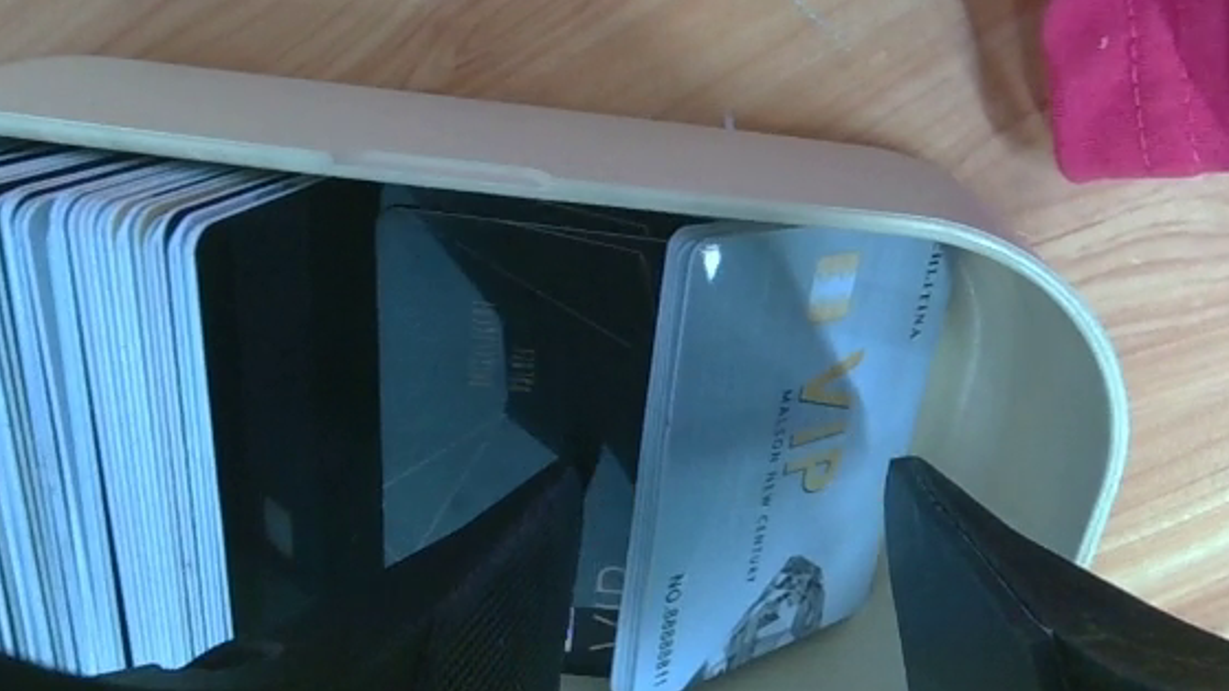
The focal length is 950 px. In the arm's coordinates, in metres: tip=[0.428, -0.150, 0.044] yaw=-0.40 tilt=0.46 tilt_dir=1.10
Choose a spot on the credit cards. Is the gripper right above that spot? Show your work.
Credit cards: pixel (29, 392)
Going straight down, the gripper lands at: (731, 453)
Error right in the picture ≈ -0.084 m
Error up in the picture ≈ 0.025 m
Picture right, in the arm's axes = (cos(yaw), sin(yaw)) = (cos(-0.40), sin(-0.40)) = (0.921, -0.389)
Picture up, in the arm's axes = (-sin(yaw), cos(yaw)) = (0.389, 0.921)
Move = error right · picture right + error up · picture up = -0.084 · (0.921, -0.389) + 0.025 · (0.389, 0.921) = (-0.068, 0.056) m
New position = tip + move = (0.428, -0.150) + (-0.068, 0.056) = (0.360, -0.094) m
Length of the move = √((-0.068)² + 0.056²) = 0.088 m
Lined up (within 0.02 m)? 0.088 ≥ 0.02, so no
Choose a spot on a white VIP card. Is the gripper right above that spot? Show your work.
White VIP card: pixel (777, 436)
Going straight down, the gripper lands at: (731, 453)
Error right in the picture ≈ 0.007 m
Error up in the picture ≈ 0.003 m
Picture right, in the arm's axes = (cos(yaw), sin(yaw)) = (cos(-0.40), sin(-0.40)) = (0.921, -0.389)
Picture up, in the arm's axes = (-sin(yaw), cos(yaw)) = (0.389, 0.921)
Move = error right · picture right + error up · picture up = 0.007 · (0.921, -0.389) + 0.003 · (0.389, 0.921) = (0.008, 0.000) m
New position = tip + move = (0.428, -0.150) + (0.008, 0.000) = (0.436, -0.150) m
Length of the move = √(0.008² + 0.000²) = 0.008 m
Lined up (within 0.02 m)? 0.008 < 0.02, so yes
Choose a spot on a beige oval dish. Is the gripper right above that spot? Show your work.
Beige oval dish: pixel (1019, 348)
Going straight down, the gripper lands at: (731, 453)
Error right in the picture ≈ 0.047 m
Error up in the picture ≈ 0.011 m
Picture right, in the arm's axes = (cos(yaw), sin(yaw)) = (cos(-0.40), sin(-0.40)) = (0.921, -0.389)
Picture up, in the arm's axes = (-sin(yaw), cos(yaw)) = (0.389, 0.921)
Move = error right · picture right + error up · picture up = 0.047 · (0.921, -0.389) + 0.011 · (0.389, 0.921) = (0.048, -0.008) m
New position = tip + move = (0.428, -0.150) + (0.048, -0.008) = (0.476, -0.158) m
Length of the move = √(0.048² + (-0.008)²) = 0.049 m
Lined up (within 0.02 m)? 0.049 ≥ 0.02, so no
